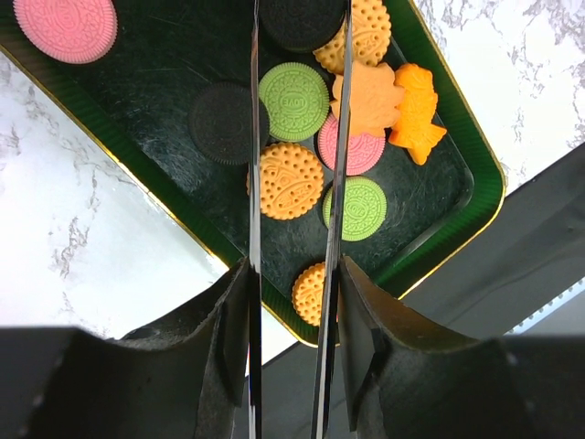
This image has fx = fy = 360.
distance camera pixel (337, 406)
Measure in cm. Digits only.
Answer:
29.6
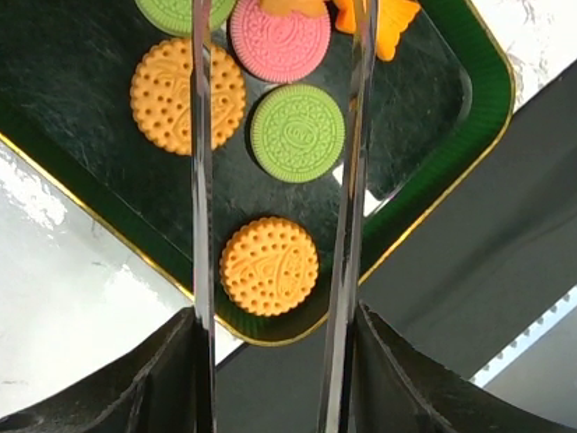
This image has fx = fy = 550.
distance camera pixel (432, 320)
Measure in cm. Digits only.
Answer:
30.6
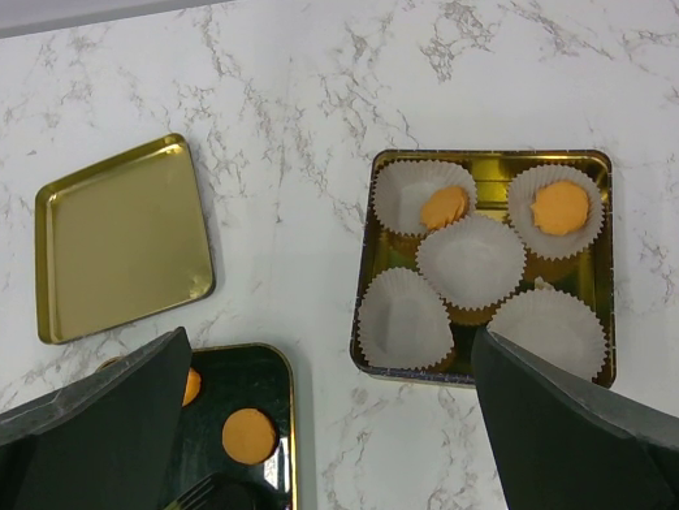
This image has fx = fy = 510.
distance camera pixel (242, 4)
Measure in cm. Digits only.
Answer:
56.3
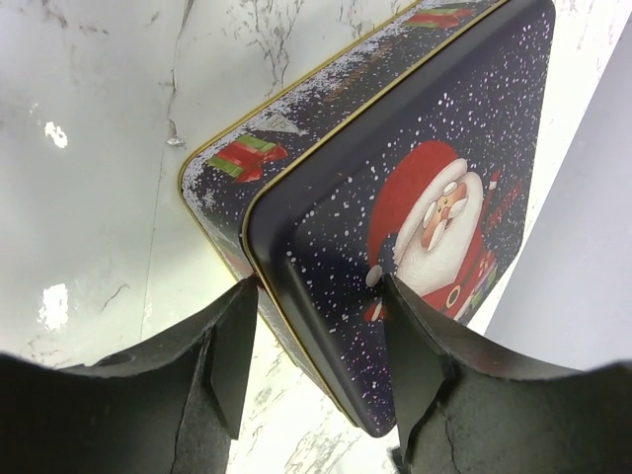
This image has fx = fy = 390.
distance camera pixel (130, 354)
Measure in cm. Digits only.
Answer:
7.8
